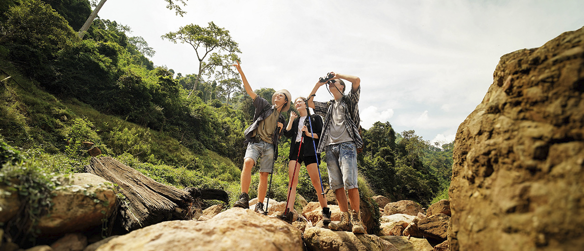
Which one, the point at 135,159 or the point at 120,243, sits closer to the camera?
the point at 120,243

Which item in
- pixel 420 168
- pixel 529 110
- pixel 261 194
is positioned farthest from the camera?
pixel 420 168

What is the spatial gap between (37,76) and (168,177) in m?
9.89

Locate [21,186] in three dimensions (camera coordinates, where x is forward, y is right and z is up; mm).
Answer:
(1585, -2043, -460)

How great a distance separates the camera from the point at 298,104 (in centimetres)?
411

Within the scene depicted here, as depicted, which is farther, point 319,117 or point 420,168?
point 420,168

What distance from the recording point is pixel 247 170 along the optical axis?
333 cm

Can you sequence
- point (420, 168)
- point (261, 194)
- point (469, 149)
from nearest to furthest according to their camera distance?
point (469, 149) → point (261, 194) → point (420, 168)

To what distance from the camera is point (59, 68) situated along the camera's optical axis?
12.4 metres

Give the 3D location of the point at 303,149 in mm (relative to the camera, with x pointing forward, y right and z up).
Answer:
(3730, 198, -417)

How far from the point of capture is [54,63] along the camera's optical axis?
1238 cm

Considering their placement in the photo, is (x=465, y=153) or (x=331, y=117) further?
(x=331, y=117)

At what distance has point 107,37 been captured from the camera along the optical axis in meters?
22.0

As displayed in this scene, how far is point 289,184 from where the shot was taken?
11.8 feet

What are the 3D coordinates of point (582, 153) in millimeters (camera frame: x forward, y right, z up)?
(1156, 1598, -154)

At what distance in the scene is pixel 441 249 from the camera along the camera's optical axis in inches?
148

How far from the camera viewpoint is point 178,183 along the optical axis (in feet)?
31.7

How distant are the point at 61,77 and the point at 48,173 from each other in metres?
15.6

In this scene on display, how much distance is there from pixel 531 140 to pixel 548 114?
0.20 metres

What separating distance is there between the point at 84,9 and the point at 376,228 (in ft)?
94.3

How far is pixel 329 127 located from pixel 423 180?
97.6 ft

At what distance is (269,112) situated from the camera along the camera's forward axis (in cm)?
379

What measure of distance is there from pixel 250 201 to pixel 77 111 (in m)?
11.7
